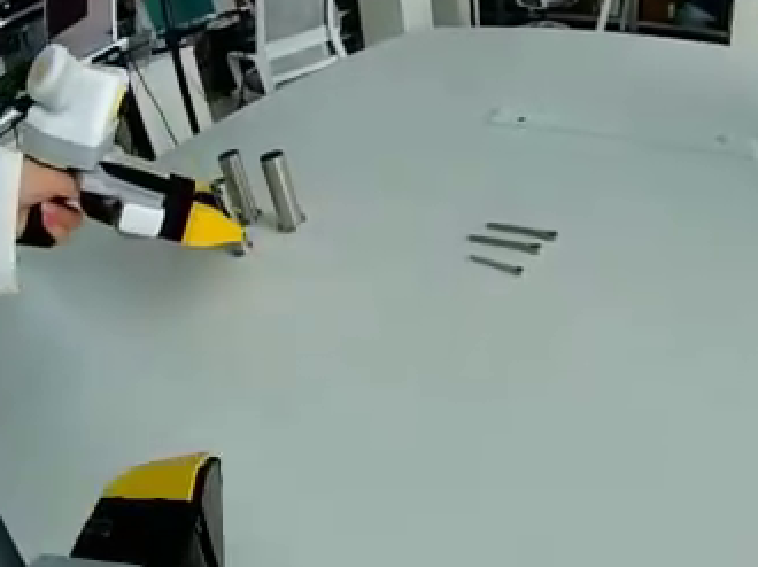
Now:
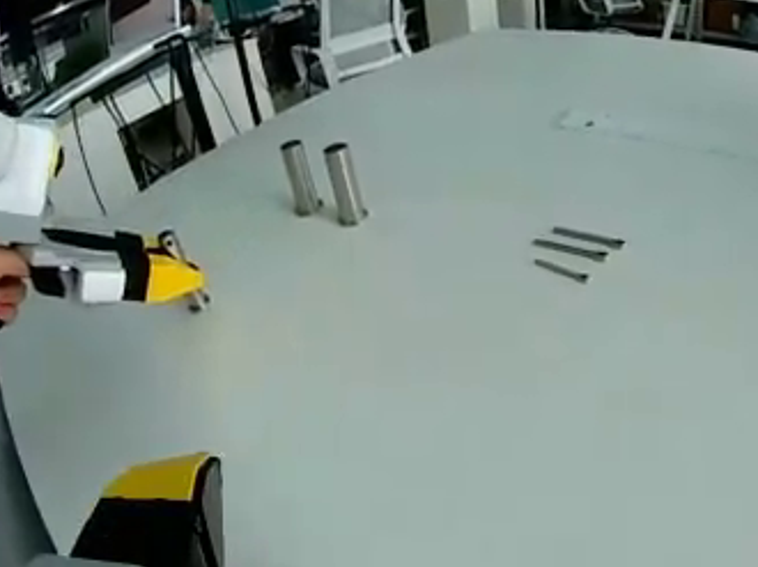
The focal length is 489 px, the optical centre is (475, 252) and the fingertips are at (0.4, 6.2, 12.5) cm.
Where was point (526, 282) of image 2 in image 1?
[465, 279]
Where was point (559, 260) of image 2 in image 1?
[493, 254]
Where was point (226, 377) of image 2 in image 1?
[180, 386]
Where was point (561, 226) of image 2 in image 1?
[495, 221]
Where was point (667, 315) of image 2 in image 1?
[603, 304]
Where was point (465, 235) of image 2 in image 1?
[401, 235]
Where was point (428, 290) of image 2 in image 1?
[368, 291]
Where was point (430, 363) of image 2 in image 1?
[374, 363]
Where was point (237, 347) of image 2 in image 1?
[187, 357]
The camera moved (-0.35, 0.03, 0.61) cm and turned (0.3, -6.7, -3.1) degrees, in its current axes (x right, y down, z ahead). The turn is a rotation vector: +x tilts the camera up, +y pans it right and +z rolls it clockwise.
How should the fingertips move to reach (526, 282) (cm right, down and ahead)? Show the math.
Match in image 1: (465, 279)
Lens distortion: small
With the camera's turn undone = (465, 279) rotated by (-0.3, 6.7, 3.1) degrees = (521, 283)
Shift in x = 521 - 526 = -5 px, too small to triangulate
Depth by eye: about 30.2 cm
Right of the camera = (x - centre x) * depth / focal length = (526 - 475) * 30.2 / 489 = 3.1 cm
Down from the camera = (y - centre y) * depth / focal length = (282 - 252) * 30.2 / 489 = 1.9 cm
Offset = (right, down, depth) - fingertips = (3.1, 1.9, 30.2) - (0.4, 6.2, 12.5) = (2.7, -4.3, 17.7) cm
If I closed now, would that point be between the fingertips? no
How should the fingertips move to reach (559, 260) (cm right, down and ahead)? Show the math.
Match in image 1: (493, 254)
Lens distortion: small
With the camera's turn undone = (493, 254) rotated by (-0.3, 6.7, 3.1) degrees = (551, 259)
Shift in x = 551 - 559 = -8 px, too small to triangulate
Depth by eye: about 31.6 cm
Right of the camera = (x - centre x) * depth / focal length = (559 - 475) * 31.6 / 489 = 5.4 cm
Down from the camera = (y - centre y) * depth / focal length = (260 - 252) * 31.6 / 489 = 0.5 cm
Offset = (right, down, depth) - fingertips = (5.4, 0.5, 31.6) - (0.4, 6.2, 12.5) = (5.0, -5.7, 19.1) cm
If I closed now, would that point be between the fingertips? no
